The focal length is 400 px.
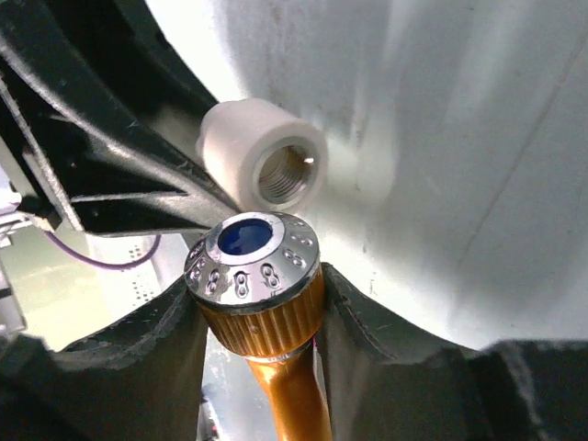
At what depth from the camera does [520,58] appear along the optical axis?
0.089 meters

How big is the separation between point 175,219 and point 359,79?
0.317 feet

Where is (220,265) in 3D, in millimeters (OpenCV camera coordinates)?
(-19, 12, 103)

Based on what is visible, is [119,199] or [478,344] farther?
[119,199]

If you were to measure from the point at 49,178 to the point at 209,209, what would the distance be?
0.209 ft

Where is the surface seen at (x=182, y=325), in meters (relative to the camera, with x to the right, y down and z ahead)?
(-0.025, 0.023, 0.085)

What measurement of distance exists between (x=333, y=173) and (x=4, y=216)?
75.5cm

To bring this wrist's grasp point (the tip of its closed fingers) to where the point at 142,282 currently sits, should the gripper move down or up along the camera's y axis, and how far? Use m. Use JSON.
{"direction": "down", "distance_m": 0.114}

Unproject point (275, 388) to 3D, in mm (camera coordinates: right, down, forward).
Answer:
(-6, 49, 116)

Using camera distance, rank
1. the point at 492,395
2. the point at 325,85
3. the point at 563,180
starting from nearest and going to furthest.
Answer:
1. the point at 492,395
2. the point at 563,180
3. the point at 325,85

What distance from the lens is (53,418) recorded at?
31 mm

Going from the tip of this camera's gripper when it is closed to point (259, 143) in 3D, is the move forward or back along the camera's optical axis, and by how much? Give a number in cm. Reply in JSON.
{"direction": "back", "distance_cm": 2.5}

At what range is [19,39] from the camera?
0.109 meters

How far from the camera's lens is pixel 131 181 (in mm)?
159

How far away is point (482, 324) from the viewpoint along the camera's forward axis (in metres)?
0.119

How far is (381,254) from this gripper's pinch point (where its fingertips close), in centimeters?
4.5

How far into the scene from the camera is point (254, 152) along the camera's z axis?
12.4 centimetres

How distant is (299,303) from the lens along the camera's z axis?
0.100 meters

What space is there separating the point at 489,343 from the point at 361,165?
7.0cm

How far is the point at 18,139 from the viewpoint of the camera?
14.1 cm

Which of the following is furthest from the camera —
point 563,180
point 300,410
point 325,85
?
point 325,85

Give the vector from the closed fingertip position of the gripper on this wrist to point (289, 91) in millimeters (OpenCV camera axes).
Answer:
(10, -75, 26)

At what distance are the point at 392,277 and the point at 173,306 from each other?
8.4cm

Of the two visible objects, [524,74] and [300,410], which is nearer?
[524,74]

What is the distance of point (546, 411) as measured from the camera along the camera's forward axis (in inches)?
1.23
